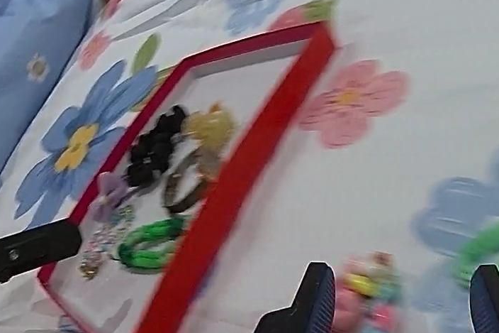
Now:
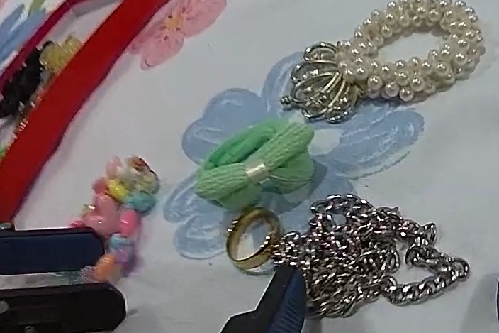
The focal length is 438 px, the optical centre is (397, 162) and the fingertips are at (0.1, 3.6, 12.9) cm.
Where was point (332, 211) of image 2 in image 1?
out of view
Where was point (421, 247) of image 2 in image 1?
out of view
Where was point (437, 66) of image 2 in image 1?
out of view
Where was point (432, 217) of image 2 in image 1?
out of view
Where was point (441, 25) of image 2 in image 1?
out of view
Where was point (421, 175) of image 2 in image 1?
out of view
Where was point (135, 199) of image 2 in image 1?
[386, 294]
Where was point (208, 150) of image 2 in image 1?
[456, 241]
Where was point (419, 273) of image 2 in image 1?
out of view
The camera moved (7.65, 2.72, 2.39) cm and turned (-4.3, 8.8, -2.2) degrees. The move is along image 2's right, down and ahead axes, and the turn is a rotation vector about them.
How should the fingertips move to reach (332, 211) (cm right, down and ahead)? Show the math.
Same point in image 1: out of view, so can't triangulate
Depth ≈ 15.0 cm
Right of the camera = (x − centre x) × depth / focal length = (332 − 397) × 15.0 / 438 = -2.2 cm
Down from the camera = (y − centre y) × depth / focal length = (211 − 162) × 15.0 / 438 = 1.7 cm
Offset = (right, down, depth) − fingertips = (-2.2, 1.7, 15.0) − (0.1, 3.6, 12.9) = (-2.3, -1.9, 2.1) cm
If I closed now, would that point be between the fingertips? no
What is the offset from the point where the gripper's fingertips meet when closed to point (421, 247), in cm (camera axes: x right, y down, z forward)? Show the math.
Same point in image 1: out of view, so can't triangulate
Depth ≈ 13.4 cm
Right of the camera = (x − centre x) × depth / focal length = (421 − 397) × 13.4 / 438 = 0.7 cm
Down from the camera = (y − centre y) × depth / focal length = (247 − 162) × 13.4 / 438 = 2.6 cm
Offset = (right, down, depth) − fingertips = (0.7, 2.6, 13.4) − (0.1, 3.6, 12.9) = (0.6, -1.0, 0.5) cm
If I closed now, would that point be between the fingertips? maybe
